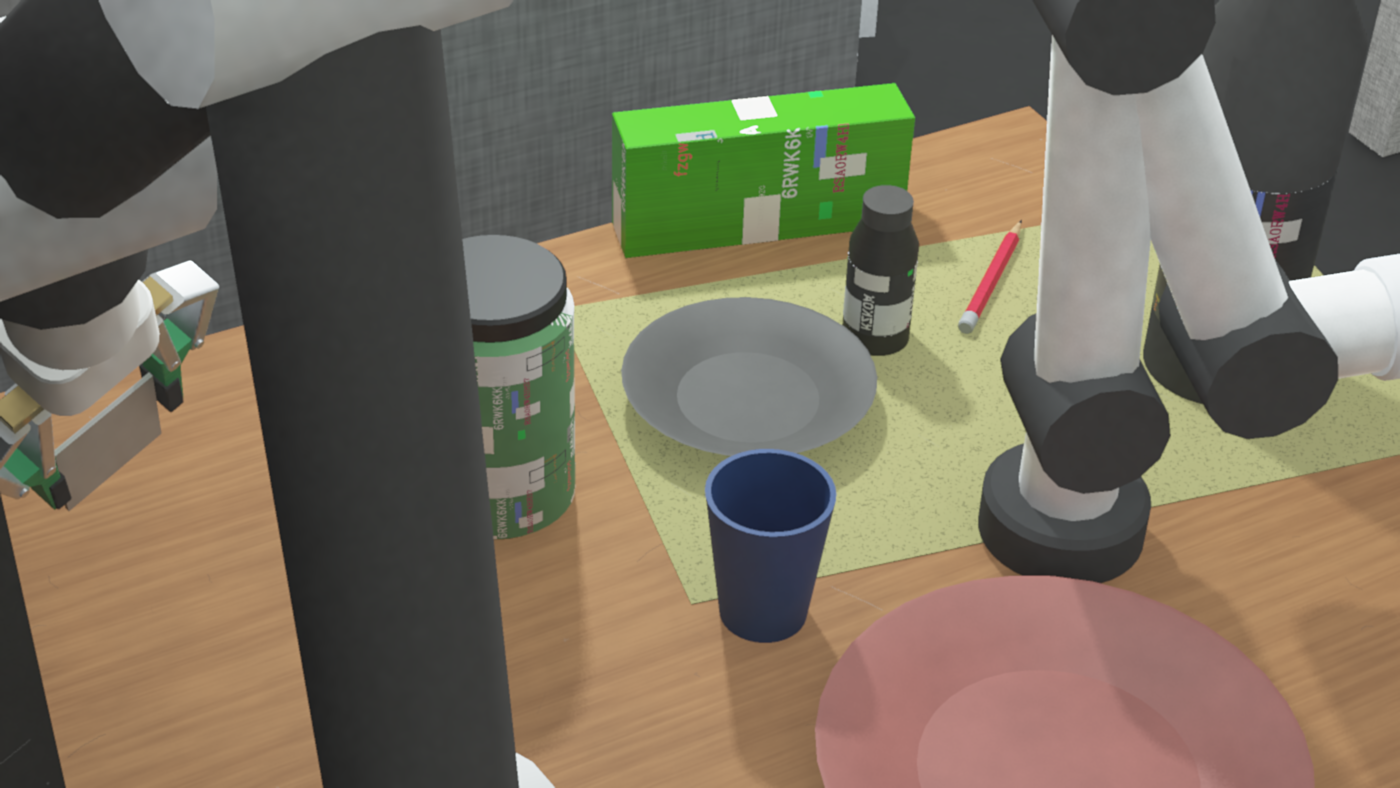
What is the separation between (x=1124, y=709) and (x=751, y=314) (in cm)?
36.3

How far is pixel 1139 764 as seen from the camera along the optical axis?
44.90 inches

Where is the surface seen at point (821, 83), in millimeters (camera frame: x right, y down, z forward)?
(99, -253, 1854)

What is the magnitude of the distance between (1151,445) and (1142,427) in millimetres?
15

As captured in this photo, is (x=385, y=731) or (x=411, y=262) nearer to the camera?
(x=411, y=262)

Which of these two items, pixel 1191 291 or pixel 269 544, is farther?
pixel 269 544

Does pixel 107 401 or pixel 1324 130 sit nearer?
pixel 1324 130

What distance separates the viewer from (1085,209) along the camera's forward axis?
1.10 metres

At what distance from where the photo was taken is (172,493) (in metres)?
1.28

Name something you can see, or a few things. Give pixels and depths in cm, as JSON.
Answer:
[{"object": "bottle", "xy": [882, 271], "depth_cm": 135.6}, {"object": "pencil", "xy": [989, 280], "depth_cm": 144.5}]

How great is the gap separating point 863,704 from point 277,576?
32.7 centimetres

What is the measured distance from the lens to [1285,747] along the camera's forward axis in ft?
3.71

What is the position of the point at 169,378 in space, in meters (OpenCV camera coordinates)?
(-0.243, -0.007, 1.044)

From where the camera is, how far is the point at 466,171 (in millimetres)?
1731

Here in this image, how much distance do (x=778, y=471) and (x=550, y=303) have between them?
0.488ft

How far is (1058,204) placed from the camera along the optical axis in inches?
43.85

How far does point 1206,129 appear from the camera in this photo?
1082mm

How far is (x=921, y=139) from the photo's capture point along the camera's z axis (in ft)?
5.21
